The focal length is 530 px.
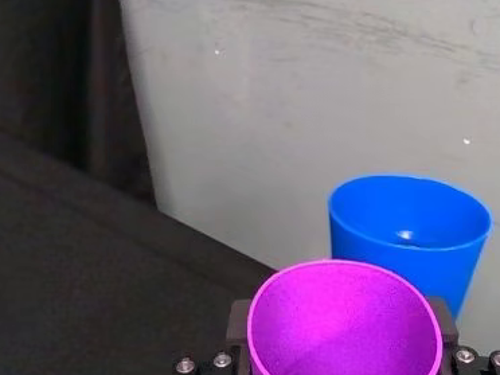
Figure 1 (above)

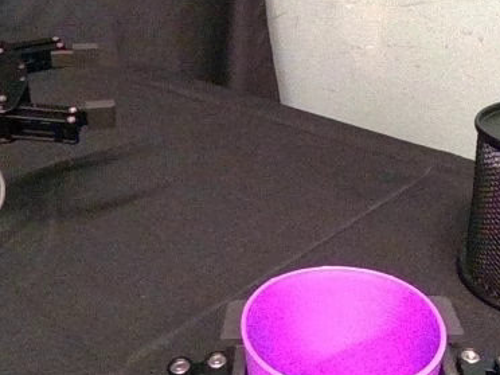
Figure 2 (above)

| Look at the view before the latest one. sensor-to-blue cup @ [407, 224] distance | 9 in |
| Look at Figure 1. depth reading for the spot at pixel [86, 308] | 17 in |
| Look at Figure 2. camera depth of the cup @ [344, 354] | 7 in |
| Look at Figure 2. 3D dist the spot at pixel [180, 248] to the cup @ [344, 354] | 8 in |
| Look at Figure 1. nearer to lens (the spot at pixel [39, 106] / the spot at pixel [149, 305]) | the spot at pixel [149, 305] |
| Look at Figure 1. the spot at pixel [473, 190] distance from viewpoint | 23 in |
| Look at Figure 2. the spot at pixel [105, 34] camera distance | 33 in |
